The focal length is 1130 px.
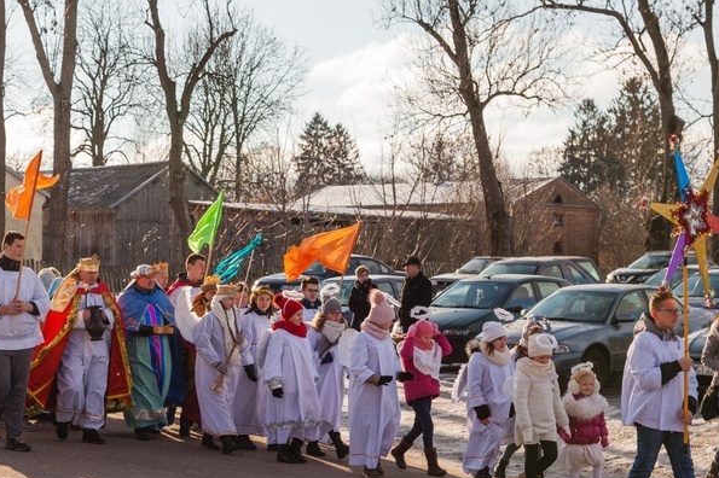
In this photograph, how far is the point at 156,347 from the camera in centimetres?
1179

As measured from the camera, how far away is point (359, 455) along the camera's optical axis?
400 inches

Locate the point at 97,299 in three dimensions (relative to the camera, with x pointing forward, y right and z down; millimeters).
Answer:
(11524, -2670, 621)

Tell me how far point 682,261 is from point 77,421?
603 centimetres

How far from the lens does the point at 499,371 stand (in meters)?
9.79

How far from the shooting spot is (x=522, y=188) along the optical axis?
48.9m

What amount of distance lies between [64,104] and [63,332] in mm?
13395

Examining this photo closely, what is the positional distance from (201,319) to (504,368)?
11.1ft

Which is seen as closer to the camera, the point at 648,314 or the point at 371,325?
the point at 648,314

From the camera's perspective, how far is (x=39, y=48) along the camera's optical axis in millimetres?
23925

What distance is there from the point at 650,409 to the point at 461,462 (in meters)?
3.51

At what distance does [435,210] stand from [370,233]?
13.0 m

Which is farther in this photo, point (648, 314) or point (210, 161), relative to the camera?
point (210, 161)

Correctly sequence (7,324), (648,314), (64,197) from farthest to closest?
(64,197), (7,324), (648,314)

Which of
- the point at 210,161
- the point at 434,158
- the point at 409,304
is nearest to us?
the point at 409,304

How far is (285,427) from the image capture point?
10.7 metres

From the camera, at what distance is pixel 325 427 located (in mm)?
11137

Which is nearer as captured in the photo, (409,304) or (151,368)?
(151,368)

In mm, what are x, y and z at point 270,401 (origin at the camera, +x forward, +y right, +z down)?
(10894, -860, 1564)

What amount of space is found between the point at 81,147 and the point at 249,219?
21184mm

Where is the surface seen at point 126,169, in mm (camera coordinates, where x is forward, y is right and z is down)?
(50343, -10382, -3093)

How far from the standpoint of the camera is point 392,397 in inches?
411

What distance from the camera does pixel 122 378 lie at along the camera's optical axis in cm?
1141
